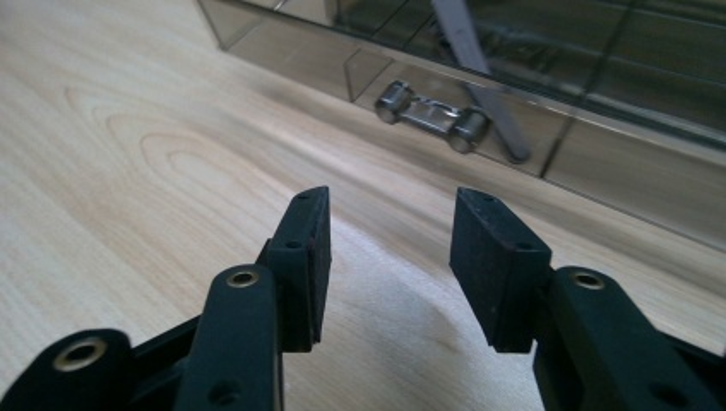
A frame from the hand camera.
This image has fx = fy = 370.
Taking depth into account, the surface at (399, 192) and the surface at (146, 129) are 13.1 centimetres apart.
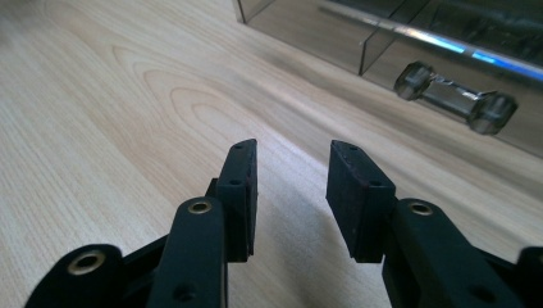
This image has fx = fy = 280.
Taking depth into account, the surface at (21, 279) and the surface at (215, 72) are 13.7 centimetres apart.
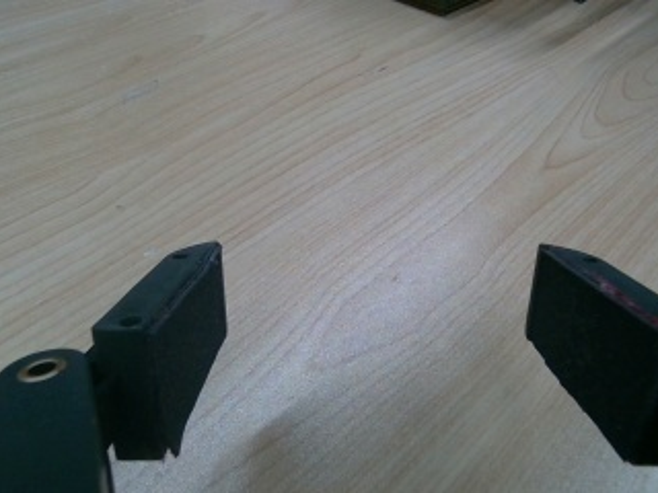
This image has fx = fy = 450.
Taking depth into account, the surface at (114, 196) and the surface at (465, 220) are 13.7 centimetres apart.
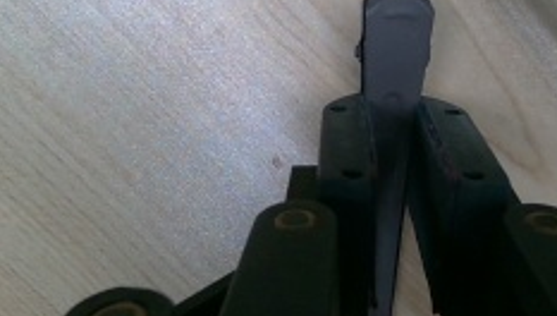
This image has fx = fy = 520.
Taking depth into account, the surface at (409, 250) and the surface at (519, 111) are 3.7 centimetres apart.
